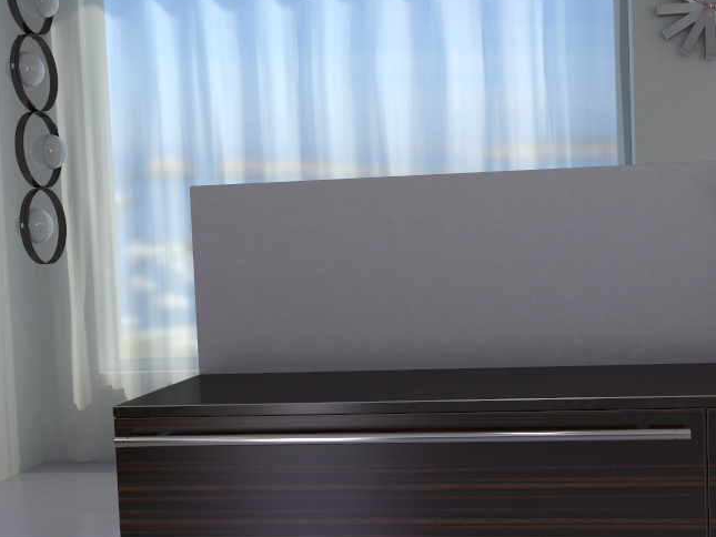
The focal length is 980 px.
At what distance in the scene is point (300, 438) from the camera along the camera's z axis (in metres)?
1.78

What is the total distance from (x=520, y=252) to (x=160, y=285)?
3.62 metres

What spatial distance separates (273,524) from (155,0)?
4222 mm

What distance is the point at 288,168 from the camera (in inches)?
210

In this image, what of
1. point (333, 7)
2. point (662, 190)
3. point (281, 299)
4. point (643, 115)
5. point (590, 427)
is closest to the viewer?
point (590, 427)

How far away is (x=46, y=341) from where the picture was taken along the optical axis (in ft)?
18.8

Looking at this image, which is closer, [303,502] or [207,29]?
[303,502]

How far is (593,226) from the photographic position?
2181 millimetres

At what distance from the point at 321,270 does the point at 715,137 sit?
3.23 meters

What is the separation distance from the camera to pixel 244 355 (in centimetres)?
234

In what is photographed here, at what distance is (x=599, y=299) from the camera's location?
2182 mm

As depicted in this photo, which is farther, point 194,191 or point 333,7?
point 333,7

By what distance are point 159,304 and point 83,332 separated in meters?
0.45

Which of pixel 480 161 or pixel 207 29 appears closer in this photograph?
pixel 480 161

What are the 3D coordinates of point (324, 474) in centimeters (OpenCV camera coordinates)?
(-6, 38, 183)

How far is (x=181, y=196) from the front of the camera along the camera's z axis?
542cm

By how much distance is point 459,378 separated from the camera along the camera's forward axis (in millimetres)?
2066

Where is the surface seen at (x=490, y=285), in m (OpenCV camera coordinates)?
(0.30, 0.04, 2.23)

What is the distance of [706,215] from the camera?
2.13 m

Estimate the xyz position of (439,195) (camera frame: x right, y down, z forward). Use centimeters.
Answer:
(19, -17, 225)

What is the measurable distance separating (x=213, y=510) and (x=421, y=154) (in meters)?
3.52

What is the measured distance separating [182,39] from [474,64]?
1.59m

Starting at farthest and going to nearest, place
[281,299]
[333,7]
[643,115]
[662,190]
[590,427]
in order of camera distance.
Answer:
1. [333,7]
2. [643,115]
3. [281,299]
4. [662,190]
5. [590,427]
